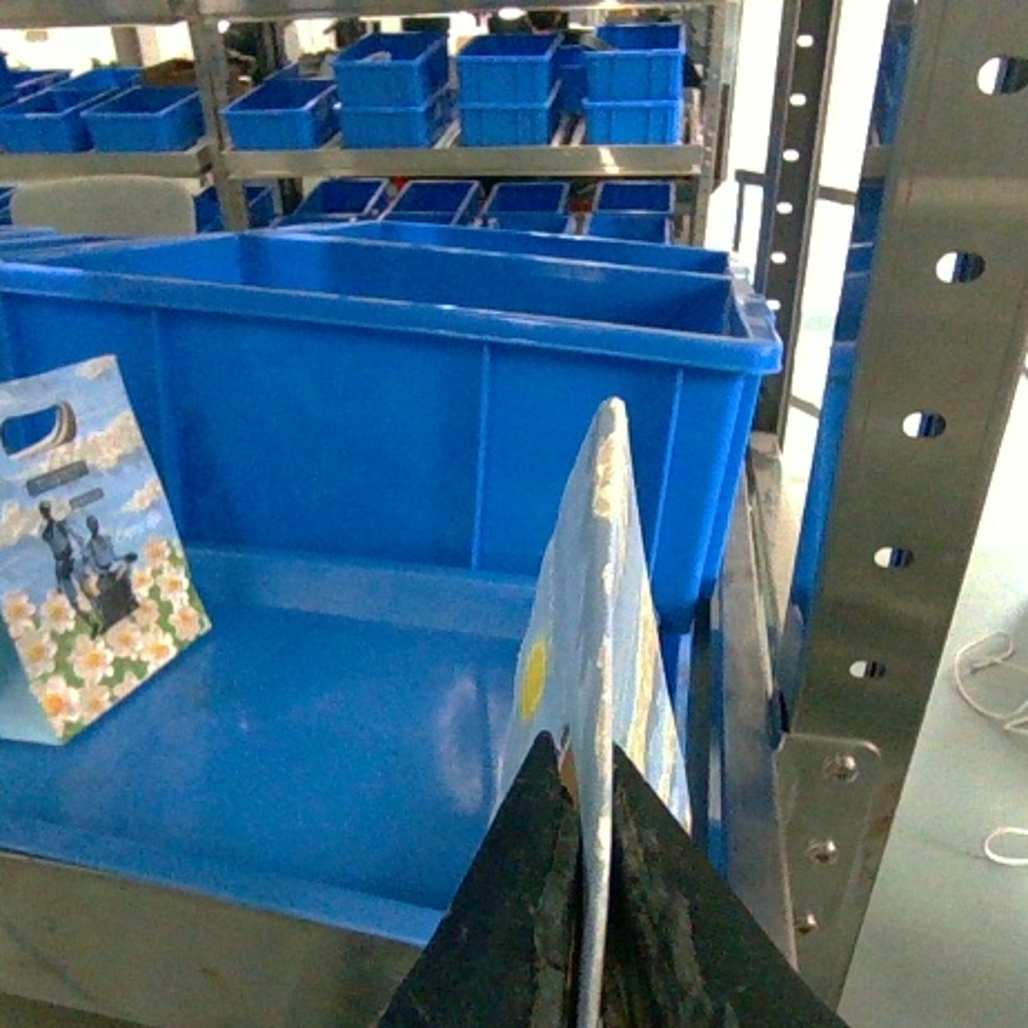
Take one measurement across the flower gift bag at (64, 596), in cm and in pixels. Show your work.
Real size ≈ 15.2 cm
Endpoints: (8, 384), (96, 717)
Size in pixels = √((96 − 8)² + (717 − 384)²) = 344 px
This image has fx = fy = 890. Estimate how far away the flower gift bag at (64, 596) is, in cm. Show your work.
Depth = focal length × real size ÷ size in pixels = 890 × 15.2 ÷ 344 = 39.3 cm
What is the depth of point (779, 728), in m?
0.368
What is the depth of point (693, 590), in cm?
49.9
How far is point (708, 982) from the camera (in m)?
0.066
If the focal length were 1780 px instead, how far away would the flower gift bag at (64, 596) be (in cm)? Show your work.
Depth = focal length × real size ÷ size in pixels = 1780 × 15.2 ÷ 344 = 78.7 cm
